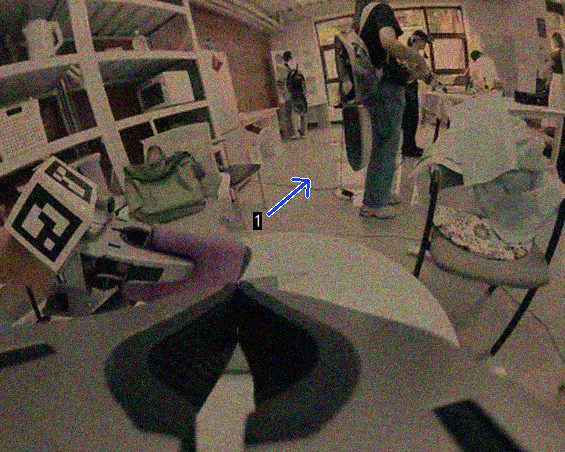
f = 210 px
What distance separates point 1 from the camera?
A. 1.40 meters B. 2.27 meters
B. 2.27 meters
